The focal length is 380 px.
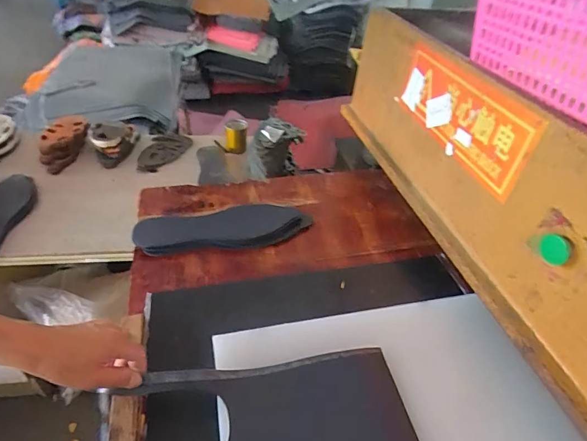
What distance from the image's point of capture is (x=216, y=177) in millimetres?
1171

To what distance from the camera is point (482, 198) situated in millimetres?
620

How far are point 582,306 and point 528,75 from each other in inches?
12.26

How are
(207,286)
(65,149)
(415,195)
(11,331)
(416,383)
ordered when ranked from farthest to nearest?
1. (65,149)
2. (415,195)
3. (207,286)
4. (416,383)
5. (11,331)

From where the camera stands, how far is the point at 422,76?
740 millimetres

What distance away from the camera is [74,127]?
1.25 meters

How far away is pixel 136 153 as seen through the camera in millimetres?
1246

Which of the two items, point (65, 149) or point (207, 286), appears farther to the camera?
point (65, 149)

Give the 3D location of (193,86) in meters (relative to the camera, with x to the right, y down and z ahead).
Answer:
(-0.662, -0.882, 2.552)

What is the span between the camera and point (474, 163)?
62.5 centimetres

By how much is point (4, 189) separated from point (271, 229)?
2.601ft

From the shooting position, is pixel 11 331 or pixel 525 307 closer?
pixel 11 331

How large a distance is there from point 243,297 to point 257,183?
0.34 m

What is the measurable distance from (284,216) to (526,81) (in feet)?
1.58

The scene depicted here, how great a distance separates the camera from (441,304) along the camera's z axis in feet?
2.08

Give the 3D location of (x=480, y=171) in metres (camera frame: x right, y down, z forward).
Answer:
(0.301, -0.078, 0.616)

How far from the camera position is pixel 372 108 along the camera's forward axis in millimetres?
972

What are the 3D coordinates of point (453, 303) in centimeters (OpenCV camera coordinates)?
(26.3, 13.7, 63.0)

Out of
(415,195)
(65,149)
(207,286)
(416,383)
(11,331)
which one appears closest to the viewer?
(11,331)

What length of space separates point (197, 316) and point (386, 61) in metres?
0.67

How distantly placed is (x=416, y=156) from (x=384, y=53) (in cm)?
24.2

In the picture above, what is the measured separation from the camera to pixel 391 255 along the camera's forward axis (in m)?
0.77

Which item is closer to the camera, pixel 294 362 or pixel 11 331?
pixel 11 331
